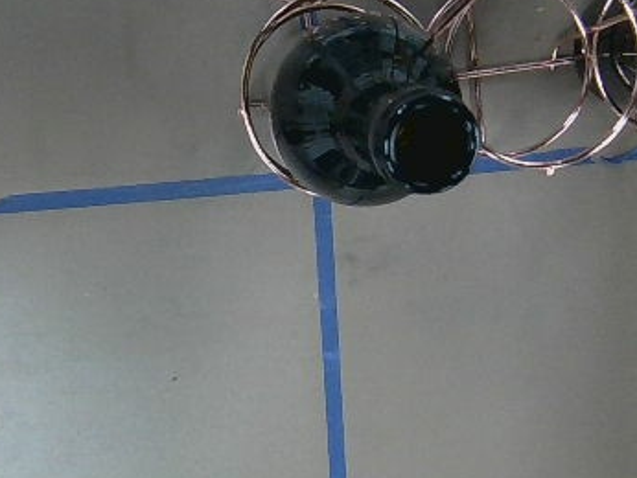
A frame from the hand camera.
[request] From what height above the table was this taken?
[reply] 0.477 metres.
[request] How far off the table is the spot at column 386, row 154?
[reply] 0.253 metres.
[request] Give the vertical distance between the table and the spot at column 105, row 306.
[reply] 0.000 metres.
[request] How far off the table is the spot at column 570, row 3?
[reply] 0.020 metres.
